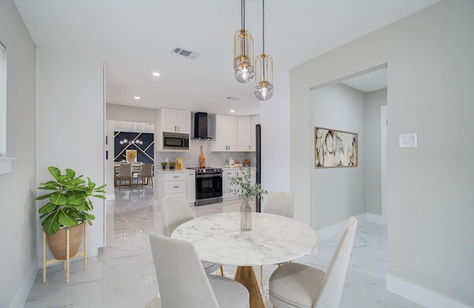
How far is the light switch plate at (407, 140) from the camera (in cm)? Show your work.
Endpoints: (398, 140), (417, 140)
Actual span: about 16.5 cm
Span in the image = 417 - 398 = 19 px
Focal length: about 220 px
Distance = focal length * actual span / span in the image = 220 * 16.5 / 19 = 191.1 cm
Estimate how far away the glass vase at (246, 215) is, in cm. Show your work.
Endpoints: (245, 198), (246, 231)
Actual span: about 23.9 cm
Span in the image = sqrt((246 - 245)^2 + (231 - 198)^2) = 33 px
Distance = focal length * actual span / span in the image = 220 * 23.9 / 33 = 159.3 cm
